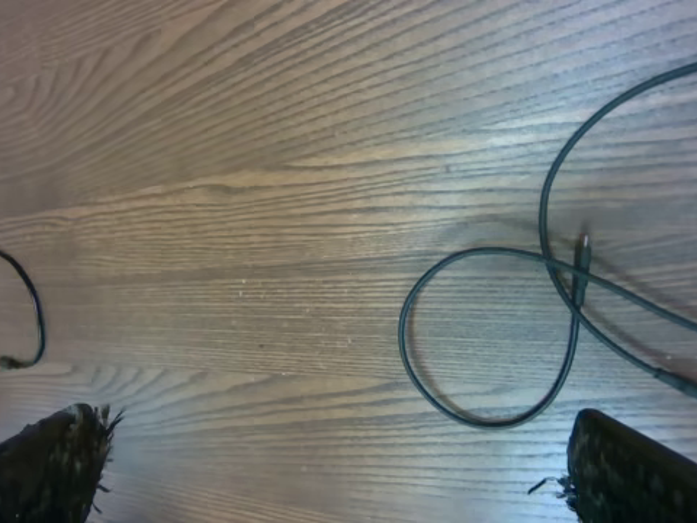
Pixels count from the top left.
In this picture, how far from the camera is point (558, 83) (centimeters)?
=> 25.8cm
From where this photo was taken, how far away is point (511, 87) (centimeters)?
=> 26.8cm
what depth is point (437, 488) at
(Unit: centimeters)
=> 34.0cm
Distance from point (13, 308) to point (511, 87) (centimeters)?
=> 54.8cm
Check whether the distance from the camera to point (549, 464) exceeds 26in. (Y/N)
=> N
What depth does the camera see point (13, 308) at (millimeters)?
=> 515mm
